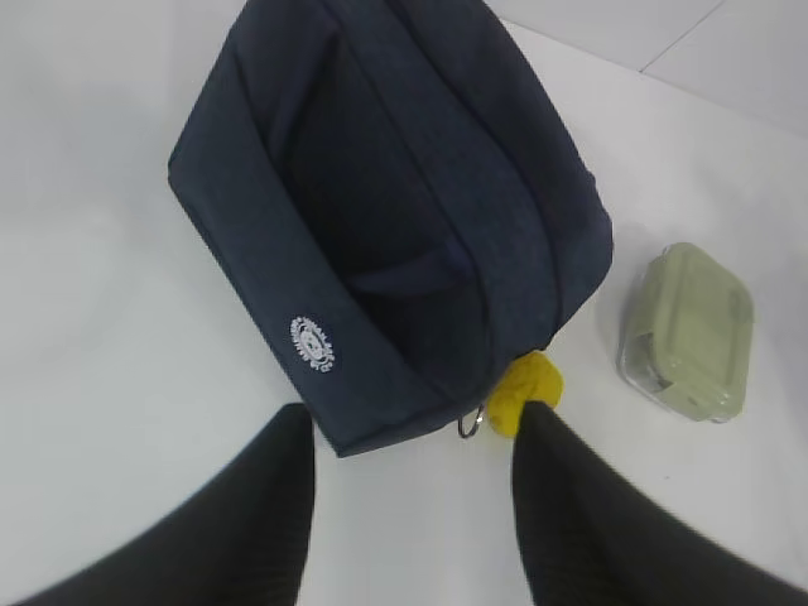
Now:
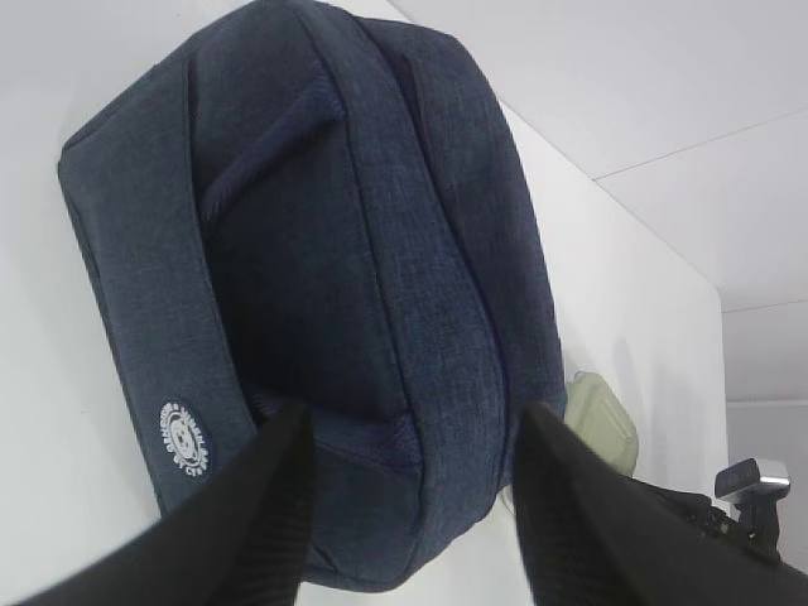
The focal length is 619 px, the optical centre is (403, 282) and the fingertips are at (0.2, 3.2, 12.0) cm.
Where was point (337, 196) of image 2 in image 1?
[356, 92]
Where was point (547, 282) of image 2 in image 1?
[563, 127]
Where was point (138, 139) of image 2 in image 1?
[215, 128]
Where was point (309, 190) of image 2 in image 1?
[337, 100]
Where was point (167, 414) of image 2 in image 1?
[295, 329]
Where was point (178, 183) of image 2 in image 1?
[249, 139]
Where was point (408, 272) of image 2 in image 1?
[427, 135]
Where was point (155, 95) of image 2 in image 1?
[217, 89]
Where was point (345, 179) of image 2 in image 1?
[357, 78]
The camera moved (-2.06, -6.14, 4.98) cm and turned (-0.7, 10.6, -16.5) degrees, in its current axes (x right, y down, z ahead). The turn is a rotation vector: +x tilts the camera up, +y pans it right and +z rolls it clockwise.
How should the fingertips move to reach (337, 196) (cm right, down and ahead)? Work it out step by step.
Match in image 1: (356, 92)
Lens distortion: small
With the camera's turn undone = (356, 92) rotated by (0.7, -10.6, 16.5) degrees = (299, 57)
Shift in y = 57 - 196 = -139 px
Pixels from centre = 57 - 282 = -225 px
Depth = (focal length × move down - pixels from centre × move ahead) / shift = (619 × (-6.14) - (-225) × 4.98) / (-139) = (-3800.66 - (-1120.5)) / (-139) = -2680.16 / (-139) = 19.3 cm
Right of the camera = (x - centre x) × depth / focal length = (337 - 403) × 19.3 / 619 = -2.1 cm
Down from the camera = (y - centre y) × depth / focal length = (196 - 282) × 19.3 / 619 = -2.7 cm
From the fingertips = (right, down, depth) - fingertips = (-2.1, -2.7, 19.3) - (0.2, 3.2, 12.0) = (-2.3, -5.9, 7.3) cm
Is that point where the fingertips would close? no
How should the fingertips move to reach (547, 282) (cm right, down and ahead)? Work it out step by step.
Match in image 1: (563, 127)
Lens distortion: small
With the camera's turn undone = (563, 127) rotated by (0.7, -10.6, 16.5) degrees = (484, 159)
Shift in y = 159 - 282 = -123 px
Pixels from centre = 159 - 282 = -123 px
Depth = (focal length × move down - pixels from centre × move ahead) / shift = (619 × (-6.14) - (-123) × 4.98) / (-123) = (-3800.66 - (-612.54)) / (-123) = -3188.12 / (-123) = 25.9 cm
Right of the camera = (x - centre x) × depth / focal length = (547 - 403) × 25.9 / 619 = 6.0 cm
Down from the camera = (y - centre y) × depth / focal length = (282 - 282) × 25.9 / 619 = 0.0 cm
From the fingertips = (right, down, depth) - fingertips = (6.0, 0.0, 25.9) - (0.2, 3.2, 12.0) = (5.8, -3.2, 13.9) cm
Is that point where the fingertips would close? no
